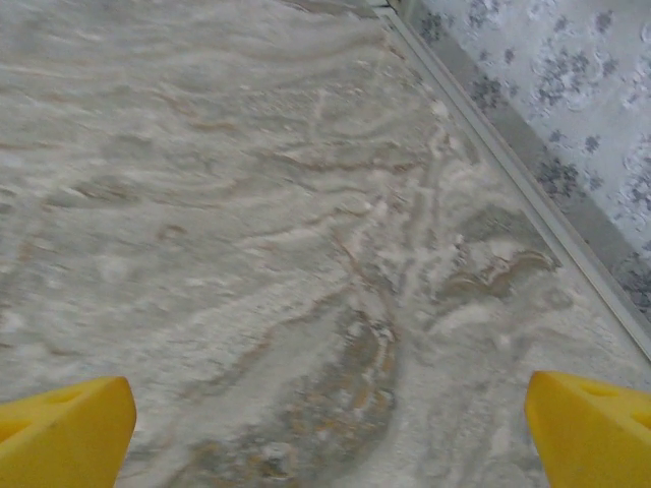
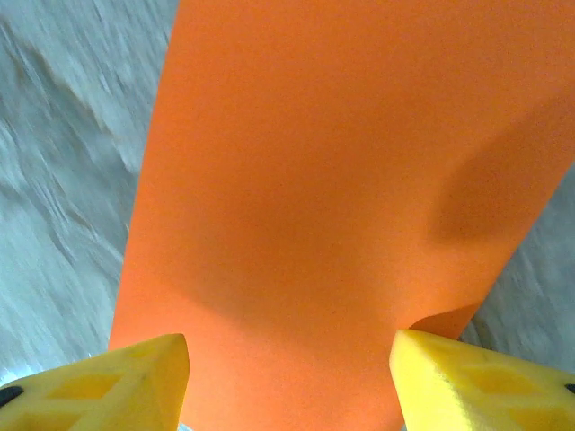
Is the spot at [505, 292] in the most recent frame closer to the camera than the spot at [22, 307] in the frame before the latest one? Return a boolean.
True

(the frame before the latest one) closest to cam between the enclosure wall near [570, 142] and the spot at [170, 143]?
The spot at [170, 143].

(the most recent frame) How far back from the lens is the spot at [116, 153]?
11.5 cm.

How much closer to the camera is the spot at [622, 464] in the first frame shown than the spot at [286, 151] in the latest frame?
2.4 cm.

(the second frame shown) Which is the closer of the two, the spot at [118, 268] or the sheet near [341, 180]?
The sheet near [341, 180].

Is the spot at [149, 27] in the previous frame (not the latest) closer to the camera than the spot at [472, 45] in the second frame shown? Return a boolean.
False

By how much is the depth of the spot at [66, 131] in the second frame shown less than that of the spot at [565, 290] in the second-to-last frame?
13.1 cm.

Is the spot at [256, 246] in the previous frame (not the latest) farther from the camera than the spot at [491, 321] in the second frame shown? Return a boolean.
True

